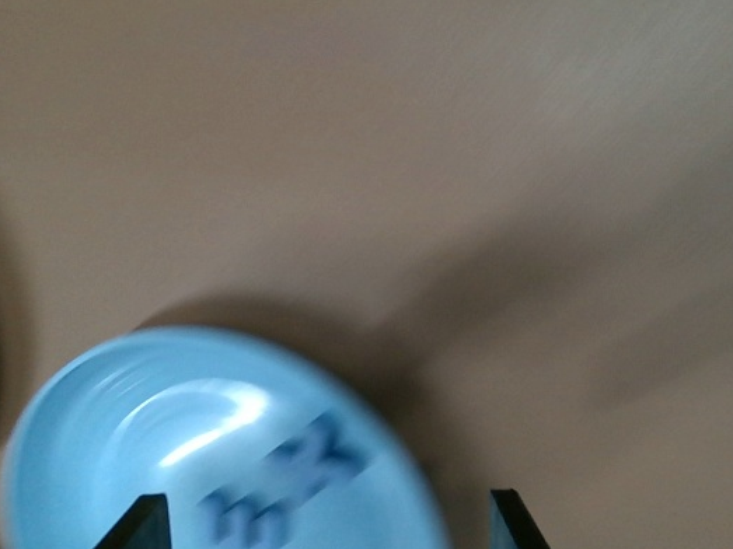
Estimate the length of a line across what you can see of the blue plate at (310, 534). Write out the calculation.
True size ≈ 18.2 cm
Opposite edges: (3, 481), (423, 481)
Size in the image = 423 - 3 = 420 px
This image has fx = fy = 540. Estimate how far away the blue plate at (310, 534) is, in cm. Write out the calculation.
Depth = focal length × true size / size in the image = 540 × 18.2 / 420 = 23.4 cm
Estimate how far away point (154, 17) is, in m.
0.206
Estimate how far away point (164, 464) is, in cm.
23.8
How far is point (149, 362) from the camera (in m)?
0.219
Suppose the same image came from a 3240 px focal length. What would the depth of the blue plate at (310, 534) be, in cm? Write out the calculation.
Depth = focal length × true size / size in the image = 3240 × 18.2 / 420 = 140.4 cm
